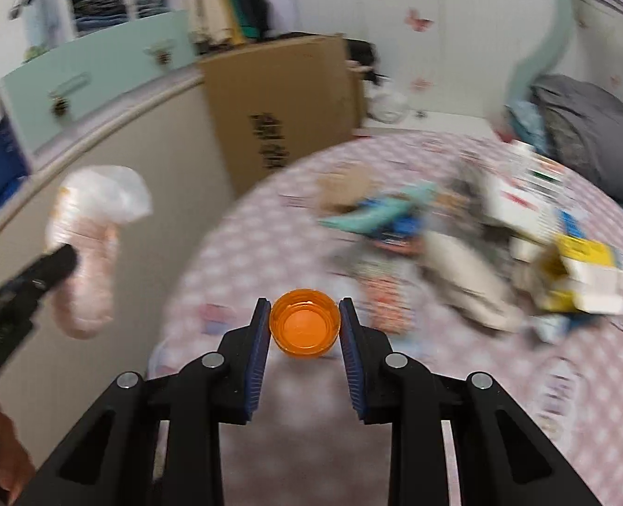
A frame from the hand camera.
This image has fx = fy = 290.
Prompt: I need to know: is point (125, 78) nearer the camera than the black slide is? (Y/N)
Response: I can't answer that: there isn't a black slide in the photo.

